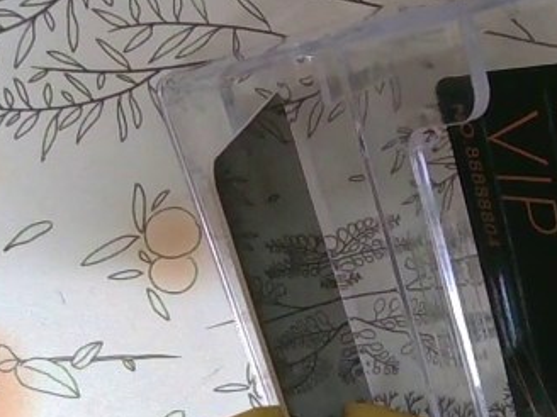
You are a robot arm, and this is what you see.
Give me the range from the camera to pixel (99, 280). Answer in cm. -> 12.1 cm
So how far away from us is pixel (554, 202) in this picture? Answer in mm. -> 104 mm
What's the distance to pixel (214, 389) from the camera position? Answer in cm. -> 13.1 cm
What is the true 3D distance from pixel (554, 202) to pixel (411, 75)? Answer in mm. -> 39 mm
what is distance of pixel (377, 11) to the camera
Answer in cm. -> 12.5 cm
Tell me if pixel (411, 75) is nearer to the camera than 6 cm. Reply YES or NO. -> NO
